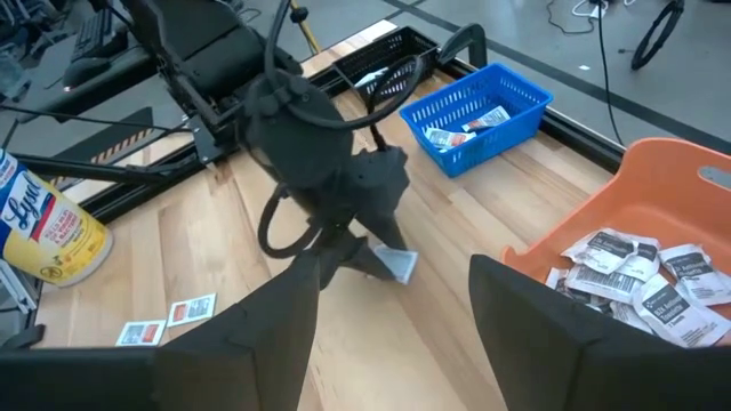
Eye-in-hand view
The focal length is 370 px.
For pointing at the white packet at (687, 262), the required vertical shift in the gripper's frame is down.
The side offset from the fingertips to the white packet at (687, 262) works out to 26.9cm right.
